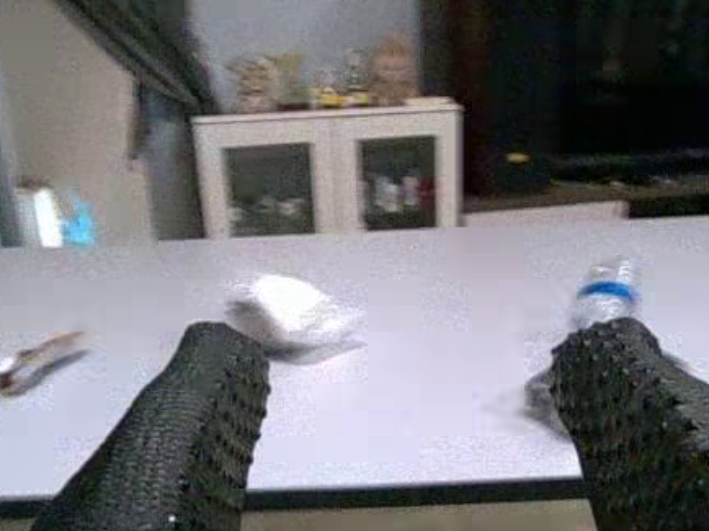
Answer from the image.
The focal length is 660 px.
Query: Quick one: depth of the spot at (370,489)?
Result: about 34.2 centimetres
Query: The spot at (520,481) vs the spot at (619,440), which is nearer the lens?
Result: the spot at (619,440)
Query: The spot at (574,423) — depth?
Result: about 9.7 centimetres
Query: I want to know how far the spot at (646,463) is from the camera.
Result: about 7.5 centimetres
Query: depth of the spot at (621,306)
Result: about 48.2 centimetres
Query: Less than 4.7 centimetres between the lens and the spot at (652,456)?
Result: no
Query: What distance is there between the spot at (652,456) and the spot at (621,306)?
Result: about 43.9 centimetres
